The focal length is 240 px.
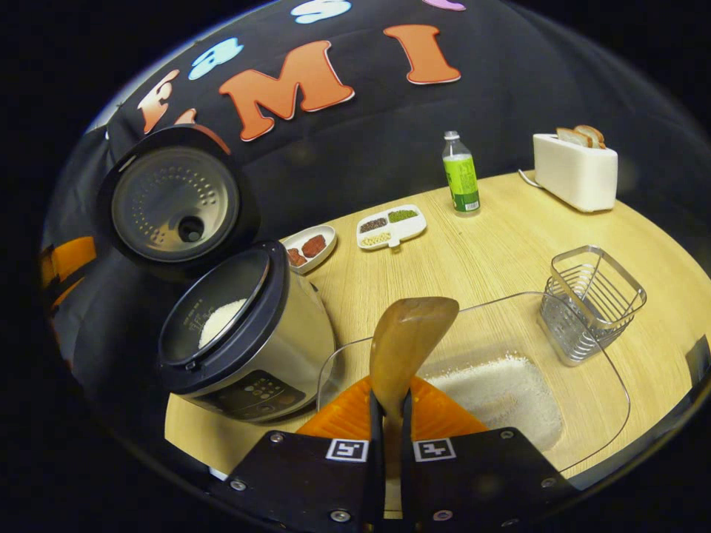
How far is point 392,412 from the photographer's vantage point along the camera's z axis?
9.1 cm

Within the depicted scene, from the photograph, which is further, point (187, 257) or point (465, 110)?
point (465, 110)

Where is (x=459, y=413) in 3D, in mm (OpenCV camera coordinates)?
(44, 75, 80)

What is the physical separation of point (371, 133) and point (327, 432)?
2.308ft

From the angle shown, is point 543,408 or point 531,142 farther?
point 531,142

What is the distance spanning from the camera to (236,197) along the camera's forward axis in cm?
26.3

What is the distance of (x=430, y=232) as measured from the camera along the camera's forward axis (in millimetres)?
475

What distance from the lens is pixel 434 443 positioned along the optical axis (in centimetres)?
5.6

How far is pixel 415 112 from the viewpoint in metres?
0.510

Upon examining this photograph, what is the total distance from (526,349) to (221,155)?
0.421 meters

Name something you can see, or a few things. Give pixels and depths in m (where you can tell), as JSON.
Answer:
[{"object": "chopstick holder", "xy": [592, 301]}, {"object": "clear glass dish", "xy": [601, 355]}, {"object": "white toaster", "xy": [574, 172], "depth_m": 0.274}, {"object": "rice cooker", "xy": [249, 333], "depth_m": 0.180}, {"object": "small dish", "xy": [309, 246], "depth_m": 0.601}, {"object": "green bottle", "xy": [461, 176], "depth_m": 0.396}]

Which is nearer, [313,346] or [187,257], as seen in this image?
[313,346]

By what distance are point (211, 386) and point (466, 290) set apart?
336 millimetres

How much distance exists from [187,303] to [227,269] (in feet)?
0.314

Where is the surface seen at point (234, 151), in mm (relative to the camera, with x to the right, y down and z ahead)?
(-396, -406, 594)

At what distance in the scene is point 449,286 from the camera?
332 millimetres

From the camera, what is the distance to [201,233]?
0.282m

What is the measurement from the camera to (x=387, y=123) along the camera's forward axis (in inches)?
21.36
